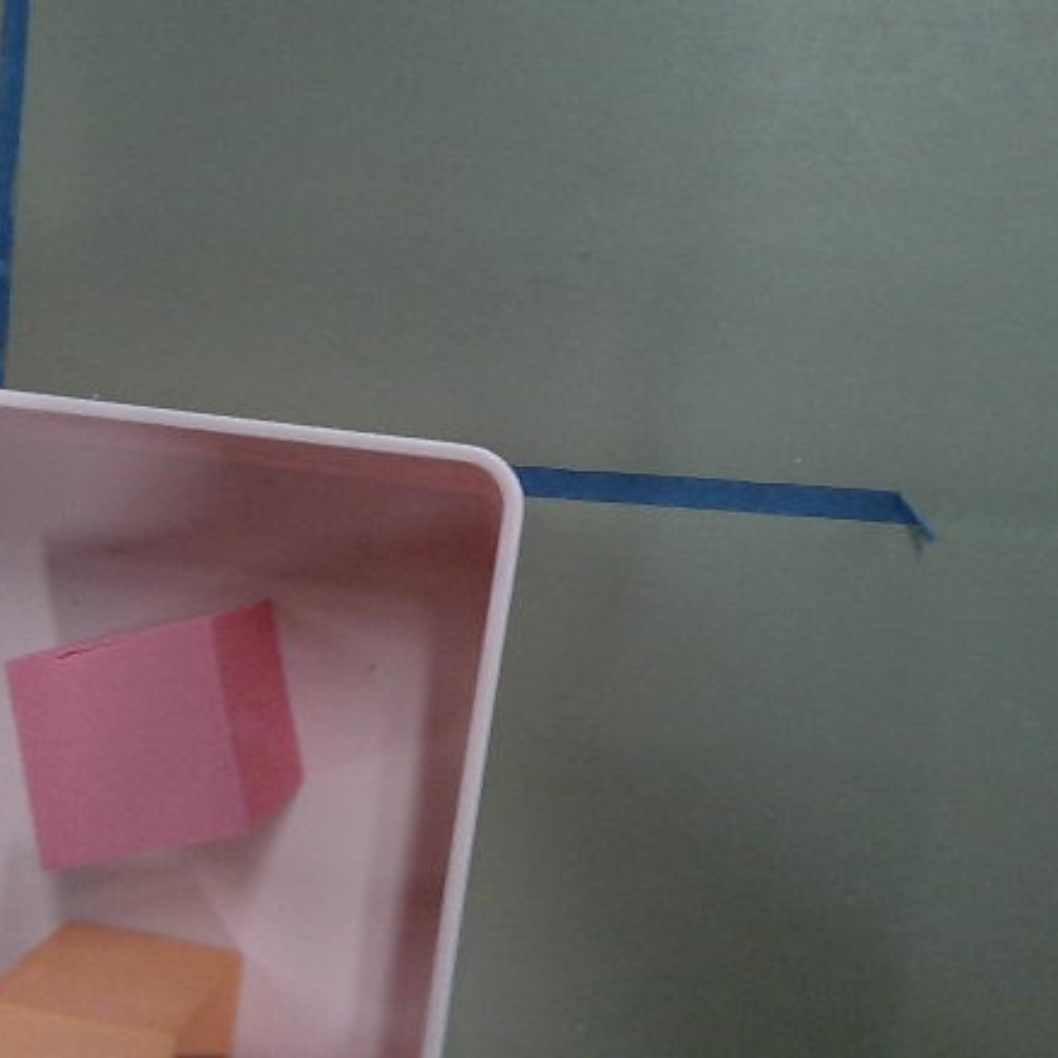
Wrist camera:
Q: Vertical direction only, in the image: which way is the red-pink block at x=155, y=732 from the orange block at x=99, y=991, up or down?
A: Up.
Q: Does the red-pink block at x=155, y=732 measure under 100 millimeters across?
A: Yep.
